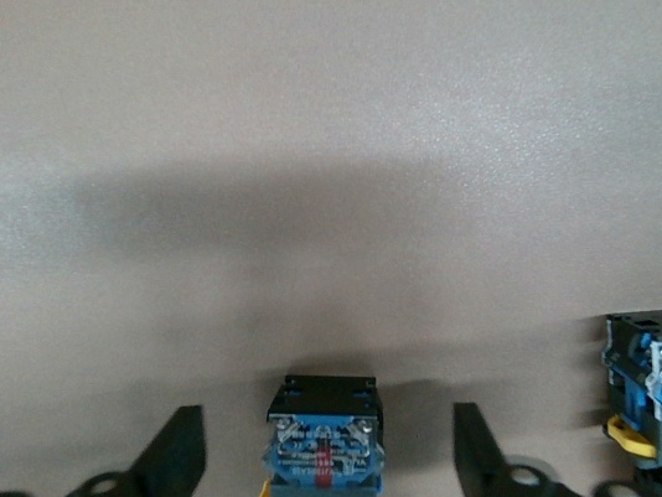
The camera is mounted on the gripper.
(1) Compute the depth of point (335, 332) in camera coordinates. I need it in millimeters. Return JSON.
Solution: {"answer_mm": 162}
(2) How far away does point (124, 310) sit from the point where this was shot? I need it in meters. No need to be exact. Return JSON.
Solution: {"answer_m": 0.17}
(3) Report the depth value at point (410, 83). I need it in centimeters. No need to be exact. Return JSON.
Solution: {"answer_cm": 15}
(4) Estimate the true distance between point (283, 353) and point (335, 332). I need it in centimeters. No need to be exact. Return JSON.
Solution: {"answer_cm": 2}
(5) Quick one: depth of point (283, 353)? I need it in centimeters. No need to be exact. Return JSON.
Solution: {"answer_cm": 16}
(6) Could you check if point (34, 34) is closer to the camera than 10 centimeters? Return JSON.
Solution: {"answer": false}
